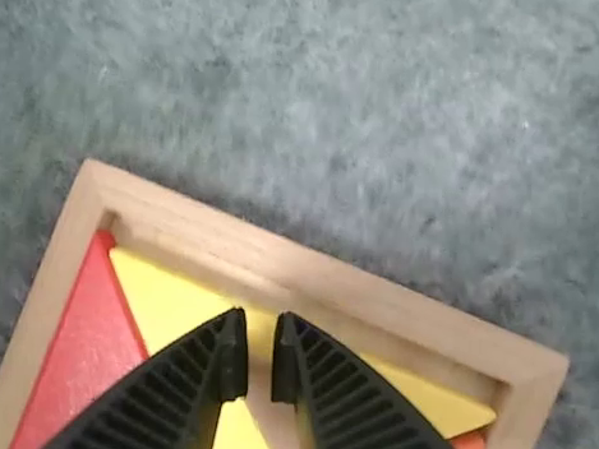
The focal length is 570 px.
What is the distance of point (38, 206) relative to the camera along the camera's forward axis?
150 mm

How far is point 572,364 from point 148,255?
105 mm

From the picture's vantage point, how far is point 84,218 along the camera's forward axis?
140 mm

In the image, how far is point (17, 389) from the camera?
0.141m

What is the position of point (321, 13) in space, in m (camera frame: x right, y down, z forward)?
(0.005, -0.052, 0.144)

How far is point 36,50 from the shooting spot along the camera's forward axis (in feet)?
0.494

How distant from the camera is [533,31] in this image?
0.457 ft

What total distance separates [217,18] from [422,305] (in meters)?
0.087

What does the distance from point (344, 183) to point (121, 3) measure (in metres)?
0.073

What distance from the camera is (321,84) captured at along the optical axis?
14.4 centimetres

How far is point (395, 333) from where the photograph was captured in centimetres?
13.4

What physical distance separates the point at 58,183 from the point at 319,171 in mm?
68

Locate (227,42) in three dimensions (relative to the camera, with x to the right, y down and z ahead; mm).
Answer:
(-18, -46, 146)

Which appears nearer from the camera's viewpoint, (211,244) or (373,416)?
(373,416)

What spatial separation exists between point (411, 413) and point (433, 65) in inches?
3.35

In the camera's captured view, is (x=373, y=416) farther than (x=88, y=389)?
No

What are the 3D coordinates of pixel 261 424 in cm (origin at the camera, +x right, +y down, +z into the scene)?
(-0.9, 4.6, 13.3)

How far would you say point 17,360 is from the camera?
141 mm

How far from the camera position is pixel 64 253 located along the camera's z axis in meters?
0.141

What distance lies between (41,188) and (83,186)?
0.056 ft
